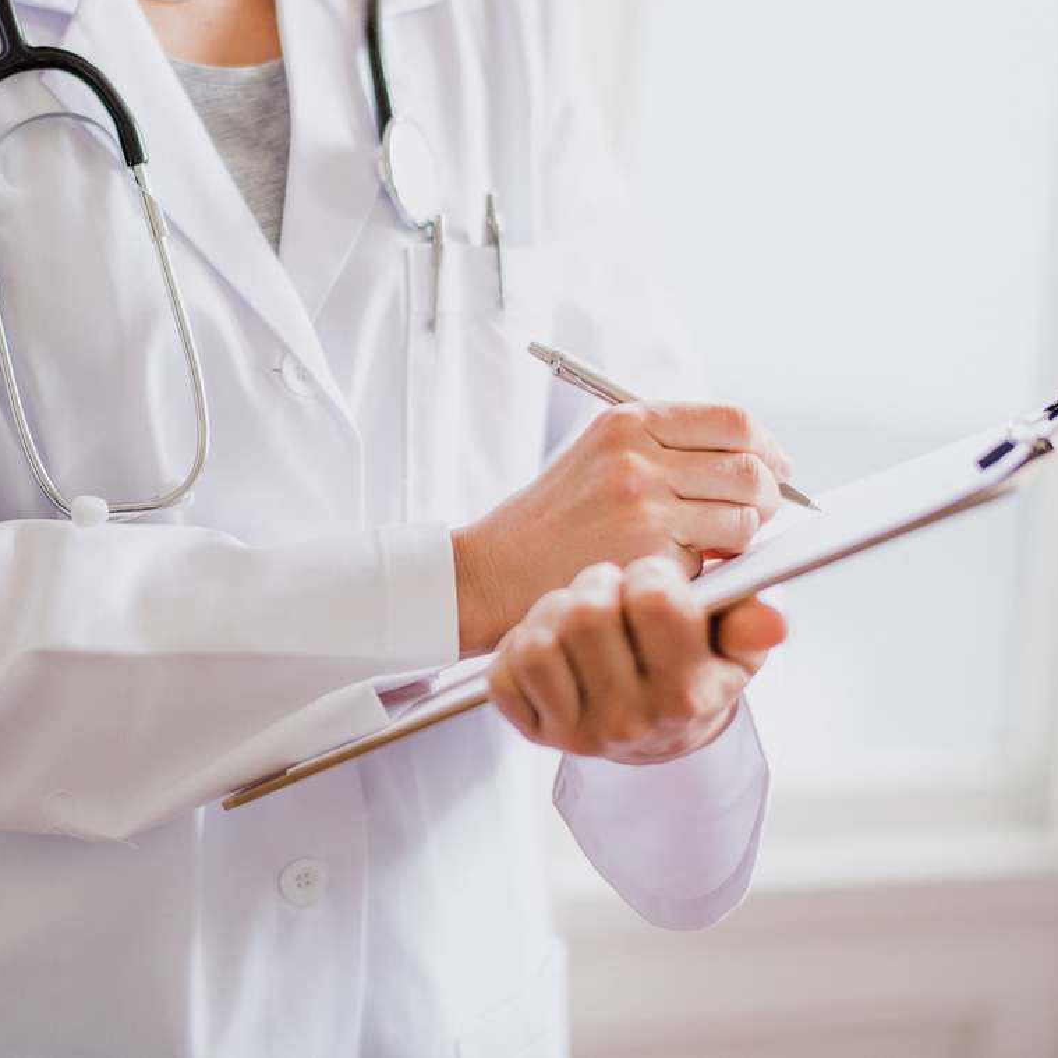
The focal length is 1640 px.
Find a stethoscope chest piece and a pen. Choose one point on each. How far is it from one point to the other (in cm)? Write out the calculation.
Stethoscope chest piece: pixel (410, 173), depth ≈ 75.7 cm
Pen: pixel (622, 396), depth ≈ 69.9 cm
Offset across the image ≈ 13.9 cm
Depth offset = 75.7 − 69.9 = 5.8 cm
Straight-line distance = √(offset across the image² + depth offset²) = √(13.9² + 5.8²) = 15.1 cm
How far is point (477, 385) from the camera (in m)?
0.77
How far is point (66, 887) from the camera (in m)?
0.69
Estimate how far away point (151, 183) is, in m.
0.72
